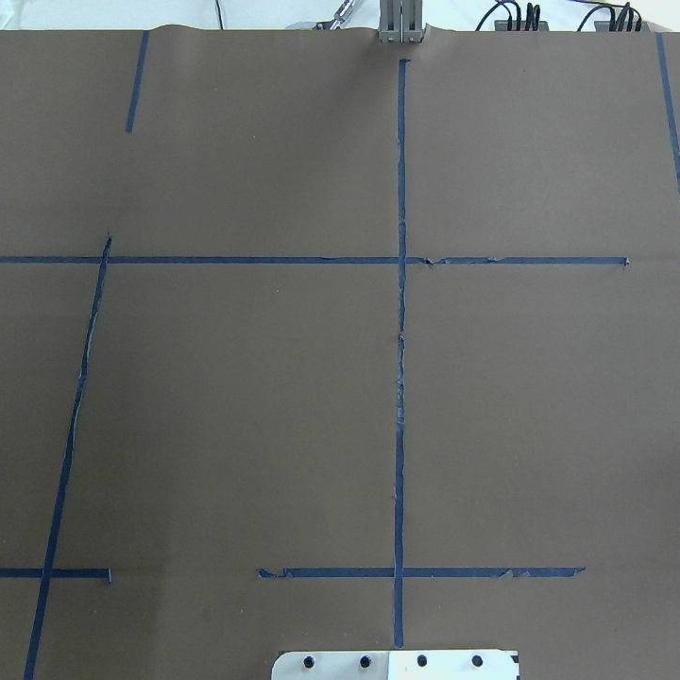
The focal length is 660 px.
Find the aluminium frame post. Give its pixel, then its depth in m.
(400, 21), 0.990 m
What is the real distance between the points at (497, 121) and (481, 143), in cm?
4.5
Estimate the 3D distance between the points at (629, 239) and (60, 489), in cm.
80.1
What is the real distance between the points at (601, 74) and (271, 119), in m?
0.513
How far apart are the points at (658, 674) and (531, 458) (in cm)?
26.9
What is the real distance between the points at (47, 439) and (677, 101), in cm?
99.5
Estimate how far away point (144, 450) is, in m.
0.801
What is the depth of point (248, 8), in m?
1.202
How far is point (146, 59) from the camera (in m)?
1.016
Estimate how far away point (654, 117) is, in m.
0.983
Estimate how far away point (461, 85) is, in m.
1.007
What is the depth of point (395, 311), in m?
0.868
